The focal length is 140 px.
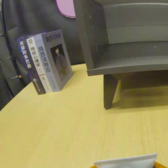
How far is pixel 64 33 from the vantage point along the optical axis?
697 mm

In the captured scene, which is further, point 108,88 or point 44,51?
point 44,51

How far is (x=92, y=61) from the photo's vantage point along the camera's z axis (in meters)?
0.28

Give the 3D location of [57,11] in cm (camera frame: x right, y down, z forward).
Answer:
(-16.3, -42.0, 64.5)

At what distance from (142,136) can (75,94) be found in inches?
11.26

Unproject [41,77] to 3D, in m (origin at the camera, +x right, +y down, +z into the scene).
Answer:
(-0.158, -0.033, 0.522)

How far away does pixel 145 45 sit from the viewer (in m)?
0.41

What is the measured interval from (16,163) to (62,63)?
0.44 m

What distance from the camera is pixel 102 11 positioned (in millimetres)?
447

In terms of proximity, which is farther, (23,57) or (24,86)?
(24,86)

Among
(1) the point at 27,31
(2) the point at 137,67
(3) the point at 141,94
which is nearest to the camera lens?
(2) the point at 137,67

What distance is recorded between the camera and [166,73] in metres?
0.46

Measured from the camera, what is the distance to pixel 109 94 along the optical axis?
0.34 m

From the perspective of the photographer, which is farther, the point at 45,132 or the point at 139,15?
the point at 139,15

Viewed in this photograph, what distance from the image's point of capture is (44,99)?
50.7 centimetres

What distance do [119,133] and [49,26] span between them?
2.226ft

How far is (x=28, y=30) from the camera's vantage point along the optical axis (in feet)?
2.34

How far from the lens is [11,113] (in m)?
0.50

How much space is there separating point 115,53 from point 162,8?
293 millimetres

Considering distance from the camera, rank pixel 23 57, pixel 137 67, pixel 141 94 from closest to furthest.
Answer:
pixel 137 67, pixel 141 94, pixel 23 57

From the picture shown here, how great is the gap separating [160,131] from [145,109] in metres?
0.09

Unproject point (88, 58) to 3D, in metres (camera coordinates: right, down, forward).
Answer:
(0.006, -0.057, 0.283)

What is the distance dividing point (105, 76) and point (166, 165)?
0.24 m
